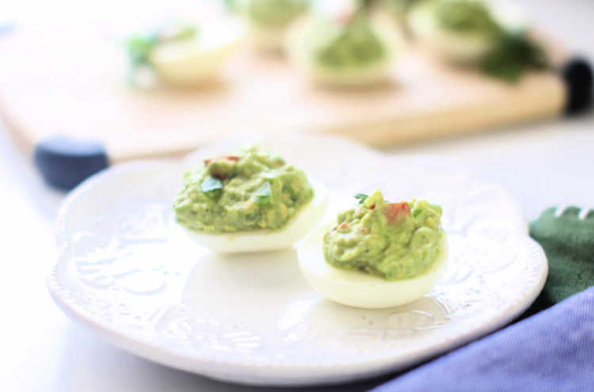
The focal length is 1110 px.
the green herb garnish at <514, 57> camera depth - 65.0 centimetres
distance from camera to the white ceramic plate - 40.7 centimetres
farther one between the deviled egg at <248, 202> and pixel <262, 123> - pixel <262, 123>
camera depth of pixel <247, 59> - 67.9 centimetres
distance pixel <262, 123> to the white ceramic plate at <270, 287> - 18.3 centimetres
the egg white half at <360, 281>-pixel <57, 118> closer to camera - the egg white half at <360, 281>
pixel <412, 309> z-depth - 38.8 centimetres
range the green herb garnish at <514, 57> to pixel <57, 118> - 26.5 centimetres
